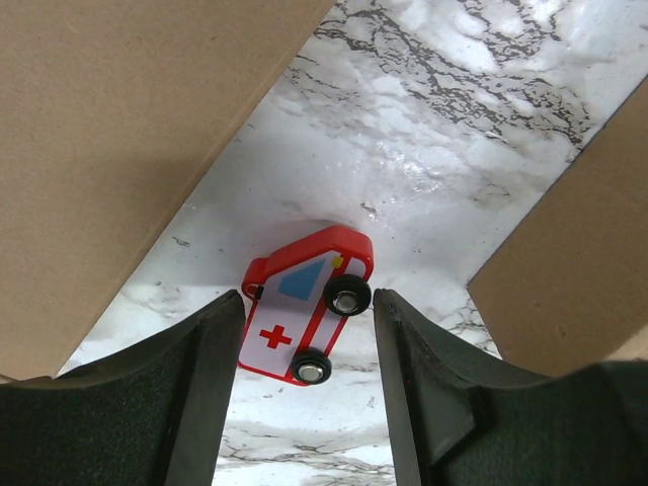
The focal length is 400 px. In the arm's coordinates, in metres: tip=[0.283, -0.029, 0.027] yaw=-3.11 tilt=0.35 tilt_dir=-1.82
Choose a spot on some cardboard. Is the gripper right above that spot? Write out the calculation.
Cardboard: at (99, 157)
Spot straight below the gripper: (308, 297)
Offset right in the image ≈ -0.053 m
Offset up in the image ≈ 0.061 m
Image right, in the arm's axes = (cos(yaw), sin(yaw)) = (cos(-3.11), sin(-3.11)) = (-1.000, -0.032)
Image up, in the arm's axes = (-sin(yaw), cos(yaw)) = (0.032, -1.000)
Move = offset right * image right + offset up * image up = -0.053 * (-1.000, -0.032) + 0.061 * (0.032, -1.000) = (0.055, -0.059) m
Target = tip + move = (0.283, -0.029) + (0.055, -0.059) = (0.338, -0.088) m
Distance to move = sqrt(0.055^2 + (-0.059)^2) = 0.081 m
Lined up (within 0.02 m)? 0.081 >= 0.02, so no
